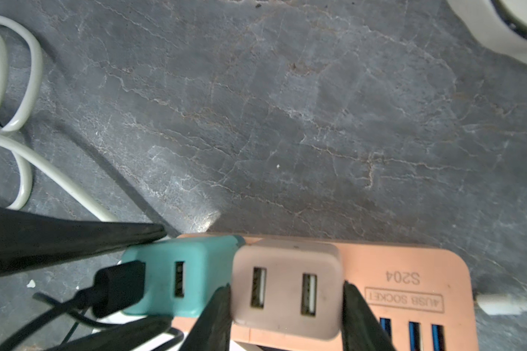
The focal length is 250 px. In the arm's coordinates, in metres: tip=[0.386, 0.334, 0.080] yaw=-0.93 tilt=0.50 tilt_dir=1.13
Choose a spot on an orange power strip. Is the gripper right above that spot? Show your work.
Orange power strip: pixel (413, 282)
Going straight down, the gripper lands at: (287, 298)
Error right in the image ≈ 0.050 m
Error up in the image ≈ -0.003 m
Image right, in the arm's axes = (cos(yaw), sin(yaw)) = (cos(-0.93), sin(-0.93)) = (0.598, -0.802)
Image up, in the arm's axes = (-sin(yaw), cos(yaw)) = (0.802, 0.598)
Move = error right * image right + error up * image up = 0.050 * (0.598, -0.802) + (-0.003) * (0.802, 0.598) = (0.027, -0.042) m
Goal = tip + move = (0.386, 0.334) + (0.027, -0.042) = (0.413, 0.292) m
Distance to move = sqrt(0.027^2 + (-0.042)^2) = 0.050 m
Lined up (within 0.02 m)? 0.050 >= 0.02, so no
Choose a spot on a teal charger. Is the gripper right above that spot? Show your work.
Teal charger: pixel (189, 264)
Going straight down, the gripper lands at: (287, 298)
Error right in the image ≈ -0.037 m
Error up in the image ≈ 0.011 m
Image right, in the arm's axes = (cos(yaw), sin(yaw)) = (cos(-0.93), sin(-0.93)) = (0.598, -0.802)
Image up, in the arm's axes = (-sin(yaw), cos(yaw)) = (0.802, 0.598)
Move = error right * image right + error up * image up = -0.037 * (0.598, -0.802) + 0.011 * (0.802, 0.598) = (-0.013, 0.036) m
Goal = tip + move = (0.386, 0.334) + (-0.013, 0.036) = (0.373, 0.370) m
Distance to move = sqrt((-0.013)^2 + 0.036^2) = 0.038 m
Lined up (within 0.02 m)? 0.038 >= 0.02, so no
